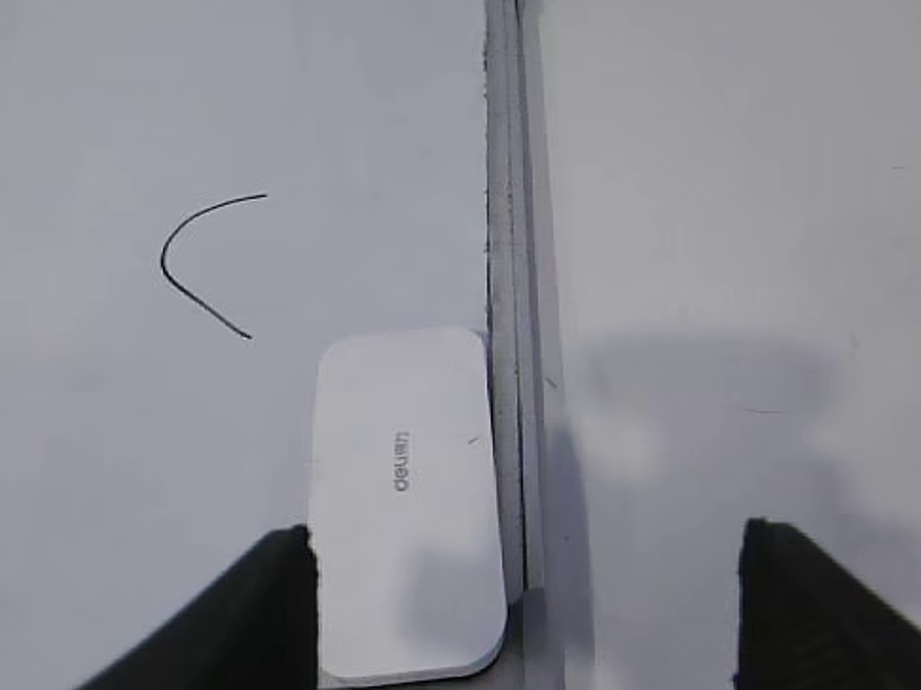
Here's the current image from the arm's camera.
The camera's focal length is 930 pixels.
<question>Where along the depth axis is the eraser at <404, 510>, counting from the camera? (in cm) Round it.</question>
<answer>29 centimetres</answer>
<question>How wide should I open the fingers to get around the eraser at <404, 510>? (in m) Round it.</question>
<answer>0.06 metres</answer>
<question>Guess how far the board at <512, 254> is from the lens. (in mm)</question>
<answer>401 millimetres</answer>
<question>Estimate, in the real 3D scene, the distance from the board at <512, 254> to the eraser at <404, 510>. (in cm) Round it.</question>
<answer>15 centimetres</answer>
